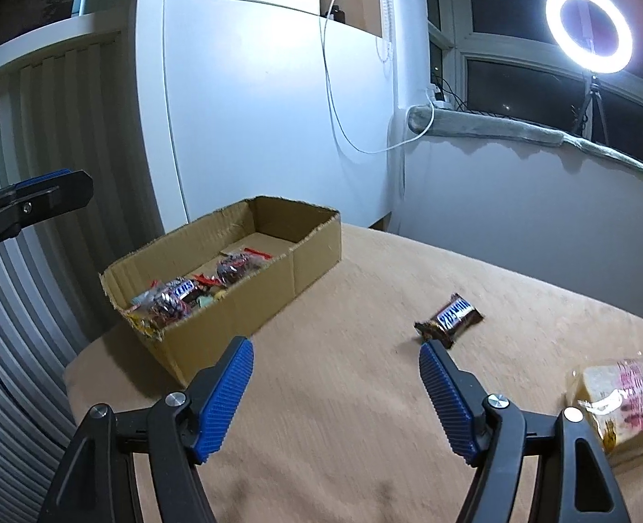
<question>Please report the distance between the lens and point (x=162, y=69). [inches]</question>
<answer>9.7 in.</answer>
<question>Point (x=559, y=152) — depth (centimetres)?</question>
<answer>47.4 cm.</answer>
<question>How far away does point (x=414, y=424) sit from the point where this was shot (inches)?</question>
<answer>6.6 in.</answer>
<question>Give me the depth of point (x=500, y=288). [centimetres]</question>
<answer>29.2 cm.</answer>
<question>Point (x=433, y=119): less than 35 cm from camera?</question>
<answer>No.</answer>
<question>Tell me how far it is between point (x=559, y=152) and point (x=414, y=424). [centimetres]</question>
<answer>70.3 cm.</answer>
